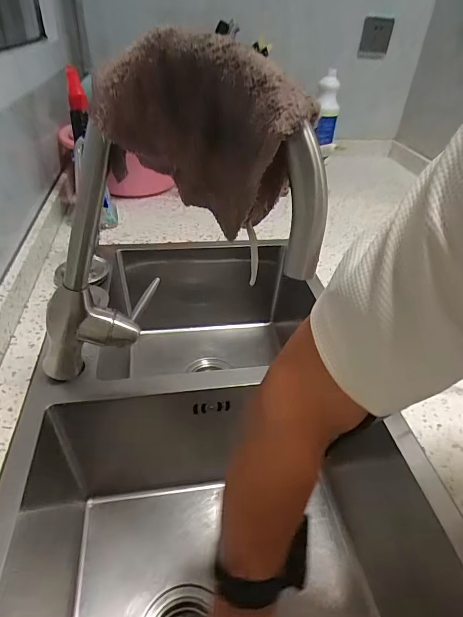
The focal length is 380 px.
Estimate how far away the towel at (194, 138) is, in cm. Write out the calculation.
Opposite edges: (95, 76), (287, 180)
Physical size ≈ 14.6 cm
Apparent size = √((287 - 95)² + (180 - 76)²) = 218 px
Depth = focal length · physical size / apparent size = 380 · 14.6 / 218 = 25.4 cm
